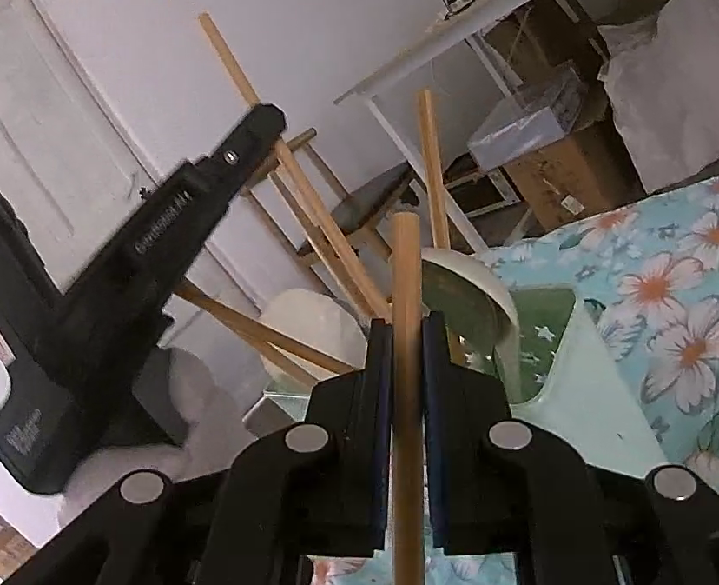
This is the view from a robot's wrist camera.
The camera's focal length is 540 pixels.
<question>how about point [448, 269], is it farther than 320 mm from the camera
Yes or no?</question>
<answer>No.</answer>
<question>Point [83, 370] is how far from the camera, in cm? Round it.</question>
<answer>14</answer>
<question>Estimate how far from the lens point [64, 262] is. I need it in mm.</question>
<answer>1707</answer>
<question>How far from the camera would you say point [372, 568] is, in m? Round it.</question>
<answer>0.31</answer>
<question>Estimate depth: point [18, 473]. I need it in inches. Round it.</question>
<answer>5</answer>
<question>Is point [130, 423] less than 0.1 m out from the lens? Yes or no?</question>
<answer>No.</answer>
